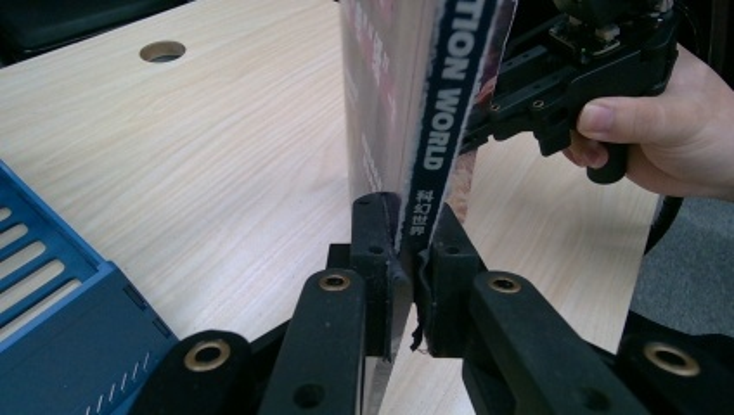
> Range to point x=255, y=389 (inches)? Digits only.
2.5
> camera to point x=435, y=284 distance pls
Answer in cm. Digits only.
7.9
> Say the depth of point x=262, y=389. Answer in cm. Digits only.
6.4
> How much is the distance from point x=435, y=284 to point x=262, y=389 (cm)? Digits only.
3.9
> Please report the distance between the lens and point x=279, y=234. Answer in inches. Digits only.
11.1
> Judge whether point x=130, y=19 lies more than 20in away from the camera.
yes
